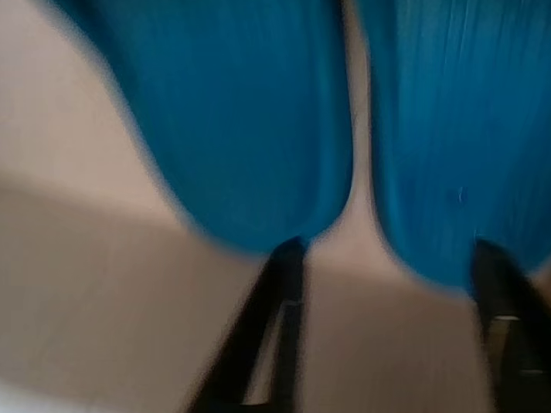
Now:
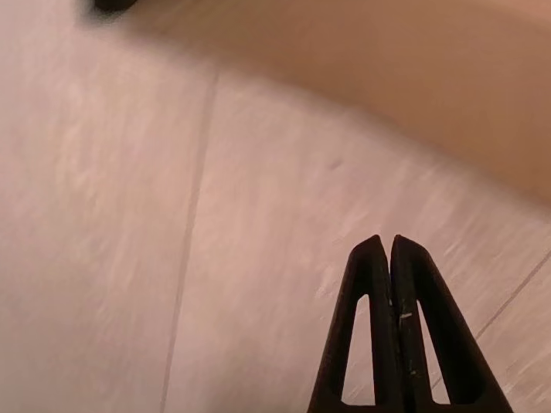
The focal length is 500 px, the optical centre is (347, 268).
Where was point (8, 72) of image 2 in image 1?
out of view
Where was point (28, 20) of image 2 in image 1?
out of view
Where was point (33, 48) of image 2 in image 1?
out of view
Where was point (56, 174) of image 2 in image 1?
out of view
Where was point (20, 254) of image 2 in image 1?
out of view
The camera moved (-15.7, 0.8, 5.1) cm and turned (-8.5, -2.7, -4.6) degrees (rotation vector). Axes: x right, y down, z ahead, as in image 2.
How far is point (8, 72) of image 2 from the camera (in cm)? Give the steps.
Same point in image 1: out of view, so can't triangulate
Depth by eye ~ 28.1 cm
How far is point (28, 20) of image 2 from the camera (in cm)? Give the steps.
Same point in image 1: out of view, so can't triangulate
Depth by eye ~ 25.8 cm
